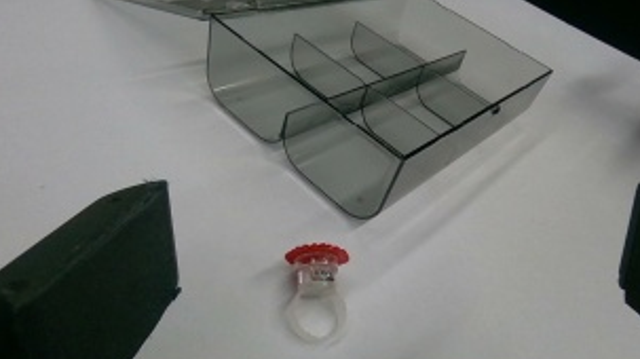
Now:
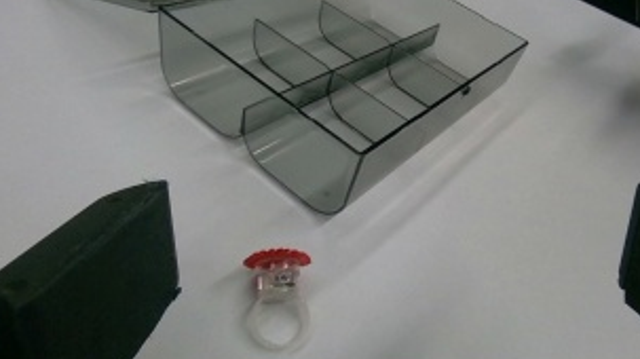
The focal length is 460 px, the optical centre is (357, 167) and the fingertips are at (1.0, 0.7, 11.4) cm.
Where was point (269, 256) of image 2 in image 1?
[311, 250]
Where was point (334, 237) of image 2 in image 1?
[367, 241]
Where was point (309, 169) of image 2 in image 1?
[345, 175]
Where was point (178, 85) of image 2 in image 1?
[222, 89]
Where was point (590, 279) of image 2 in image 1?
[608, 297]
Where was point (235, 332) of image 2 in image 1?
[275, 323]
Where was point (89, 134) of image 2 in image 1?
[135, 130]
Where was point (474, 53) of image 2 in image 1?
[497, 80]
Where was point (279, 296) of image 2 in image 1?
[316, 292]
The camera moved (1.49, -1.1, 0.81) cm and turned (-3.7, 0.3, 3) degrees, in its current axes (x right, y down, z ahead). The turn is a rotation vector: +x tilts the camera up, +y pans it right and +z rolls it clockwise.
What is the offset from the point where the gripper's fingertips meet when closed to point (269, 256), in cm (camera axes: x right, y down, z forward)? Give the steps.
Same point in image 1: (311, 250)
Lens distortion: small
With the camera's turn undone = (311, 250) rotated by (3.7, -0.3, -3) degrees = (313, 222)
Parallax in x = 313 - 269 = 44 px
Pixels from centre = 313 - 357 = -44 px
Depth = (focal length * move right - pixels from centre * move ahead) / parallax = (460 * 1.49 - (-44) * 0.81) / 44 = (685.4 - (-35.64)) / 44 = 721.04 / 44 = 16.4 cm
Right of the camera = (x - centre x) * depth / focal length = (269 - 357) * 16.4 / 460 = -3.1 cm
Down from the camera = (y - centre y) * depth / focal length = (256 - 167) * 16.4 / 460 = 3.2 cm
Offset = (right, down, depth) - fingertips = (-3.1, 3.2, 16.4) - (1.0, 0.7, 11.4) = (-4.1, 2.5, 5.0) cm
Is that point where the fingertips would close? no
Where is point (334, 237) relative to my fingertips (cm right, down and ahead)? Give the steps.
Same point in image 1: (367, 241)
Lens distortion: small
With the camera's turn undone = (367, 241) rotated by (3.7, -0.3, -3) degrees = (368, 210)
Parallax in x = 368 - 334 = 34 px
Pixels from centre = 368 - 357 = 11 px
Depth = (focal length * move right - pixels from centre * move ahead) / parallax = (460 * 1.49 - 11 * 0.81) / 34 = (685.4 - 8.91) / 34 = 676.49 / 34 = 19.9 cm
Right of the camera = (x - centre x) * depth / focal length = (334 - 357) * 19.9 / 460 = -1.0 cm
Down from the camera = (y - centre y) * depth / focal length = (237 - 167) * 19.9 / 460 = 3.0 cm
Offset = (right, down, depth) - fingertips = (-1.0, 3.0, 19.9) - (1.0, 0.7, 11.4) = (-2.0, 2.3, 8.5) cm
Is that point where the fingertips would close? no
